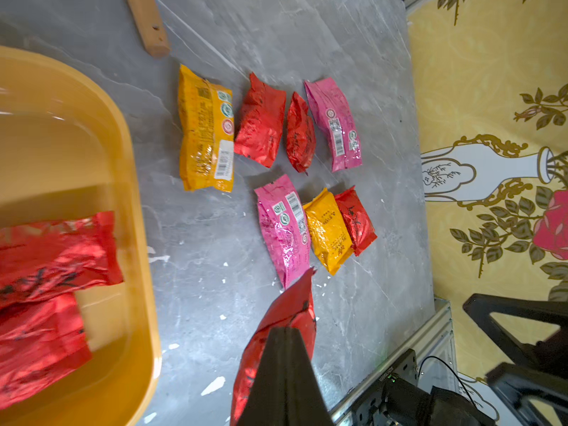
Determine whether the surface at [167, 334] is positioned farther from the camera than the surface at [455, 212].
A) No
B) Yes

A) No

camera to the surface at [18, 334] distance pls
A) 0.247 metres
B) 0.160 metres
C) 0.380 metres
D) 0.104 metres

B) 0.160 metres

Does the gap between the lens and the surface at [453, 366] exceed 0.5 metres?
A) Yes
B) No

A) Yes

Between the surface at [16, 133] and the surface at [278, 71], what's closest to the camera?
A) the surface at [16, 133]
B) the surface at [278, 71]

A) the surface at [16, 133]

